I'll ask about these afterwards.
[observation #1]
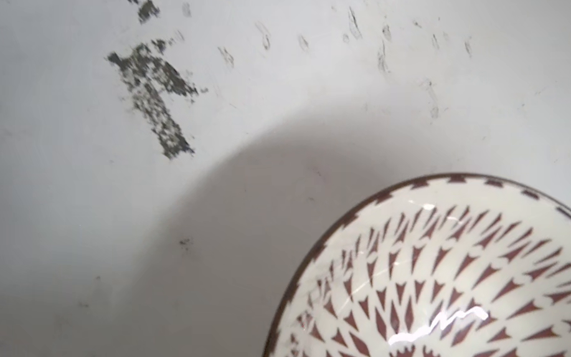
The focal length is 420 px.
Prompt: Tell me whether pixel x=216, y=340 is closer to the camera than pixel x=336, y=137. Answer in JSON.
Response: {"answer": true}

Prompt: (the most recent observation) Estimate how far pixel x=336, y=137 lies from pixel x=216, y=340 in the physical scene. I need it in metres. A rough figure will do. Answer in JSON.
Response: {"answer_m": 0.09}

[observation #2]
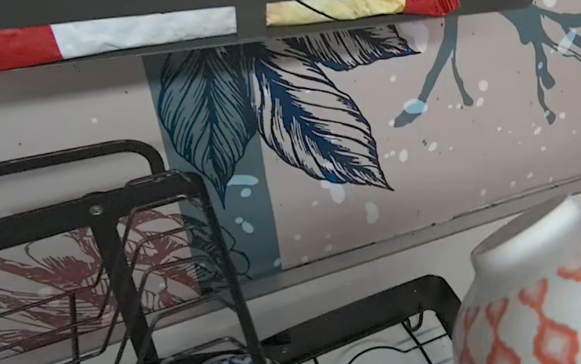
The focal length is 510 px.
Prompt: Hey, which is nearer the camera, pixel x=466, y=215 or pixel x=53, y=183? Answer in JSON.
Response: {"answer": "pixel x=53, y=183"}

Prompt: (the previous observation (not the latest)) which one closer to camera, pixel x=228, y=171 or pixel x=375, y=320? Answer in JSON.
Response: {"answer": "pixel x=375, y=320"}

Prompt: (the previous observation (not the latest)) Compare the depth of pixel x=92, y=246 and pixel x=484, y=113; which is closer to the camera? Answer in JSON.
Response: {"answer": "pixel x=92, y=246"}

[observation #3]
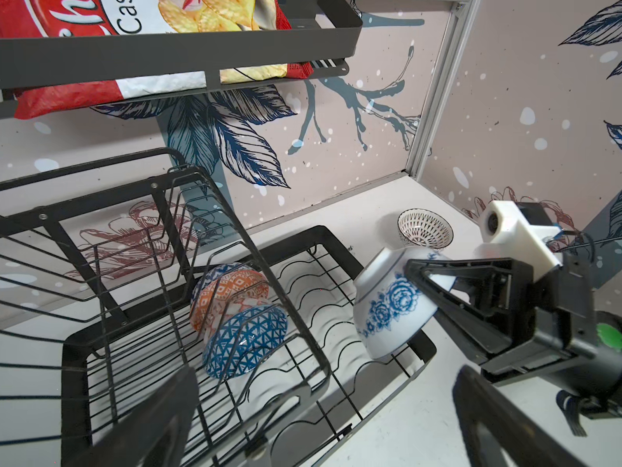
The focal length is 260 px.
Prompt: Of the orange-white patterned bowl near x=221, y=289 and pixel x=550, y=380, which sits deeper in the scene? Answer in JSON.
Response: {"answer": "orange-white patterned bowl near x=221, y=289"}

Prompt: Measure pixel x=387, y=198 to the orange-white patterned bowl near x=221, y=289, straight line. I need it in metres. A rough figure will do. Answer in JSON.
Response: {"answer_m": 0.50}

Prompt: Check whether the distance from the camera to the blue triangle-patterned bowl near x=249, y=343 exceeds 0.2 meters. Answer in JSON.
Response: {"answer": true}

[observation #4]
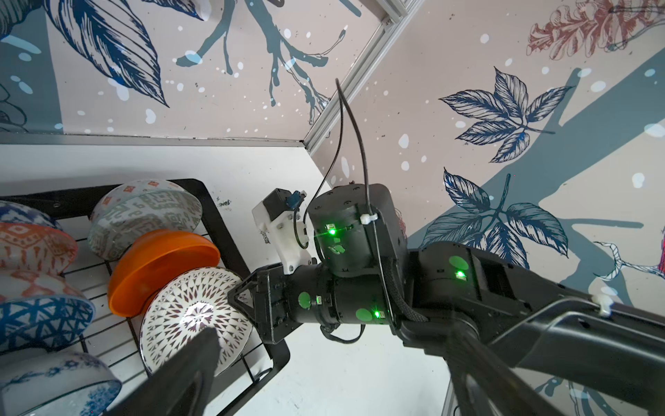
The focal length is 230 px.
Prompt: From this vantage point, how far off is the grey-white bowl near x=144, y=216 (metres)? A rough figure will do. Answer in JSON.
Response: {"answer_m": 0.28}

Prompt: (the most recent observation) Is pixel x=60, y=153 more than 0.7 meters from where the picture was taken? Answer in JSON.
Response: {"answer": false}

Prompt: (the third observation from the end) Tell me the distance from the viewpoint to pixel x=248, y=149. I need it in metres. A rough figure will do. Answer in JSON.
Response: {"answer_m": 0.52}

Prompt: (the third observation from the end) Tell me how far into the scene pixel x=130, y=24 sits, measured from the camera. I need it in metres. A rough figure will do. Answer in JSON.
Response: {"answer_m": 0.26}

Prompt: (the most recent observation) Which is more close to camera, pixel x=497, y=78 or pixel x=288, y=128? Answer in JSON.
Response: {"answer": "pixel x=497, y=78"}

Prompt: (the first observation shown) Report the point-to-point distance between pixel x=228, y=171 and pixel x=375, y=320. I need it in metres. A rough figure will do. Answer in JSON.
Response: {"answer_m": 0.07}

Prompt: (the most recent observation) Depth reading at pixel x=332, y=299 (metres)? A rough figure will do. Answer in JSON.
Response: {"answer_m": 0.22}

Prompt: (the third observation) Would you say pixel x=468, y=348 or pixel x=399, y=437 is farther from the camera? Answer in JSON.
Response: {"answer": "pixel x=399, y=437"}

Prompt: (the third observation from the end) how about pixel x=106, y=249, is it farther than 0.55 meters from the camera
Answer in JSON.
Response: {"answer": false}

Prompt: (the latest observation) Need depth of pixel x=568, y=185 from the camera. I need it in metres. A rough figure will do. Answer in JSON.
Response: {"answer_m": 0.45}

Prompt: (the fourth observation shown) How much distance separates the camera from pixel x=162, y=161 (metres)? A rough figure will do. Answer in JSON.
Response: {"answer_m": 0.43}

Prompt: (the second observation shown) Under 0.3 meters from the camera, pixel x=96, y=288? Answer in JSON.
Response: {"answer": false}

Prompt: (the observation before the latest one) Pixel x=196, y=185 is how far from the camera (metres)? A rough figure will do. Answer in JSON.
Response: {"answer_m": 0.52}

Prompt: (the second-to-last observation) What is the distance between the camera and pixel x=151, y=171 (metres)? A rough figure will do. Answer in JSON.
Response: {"answer_m": 0.46}

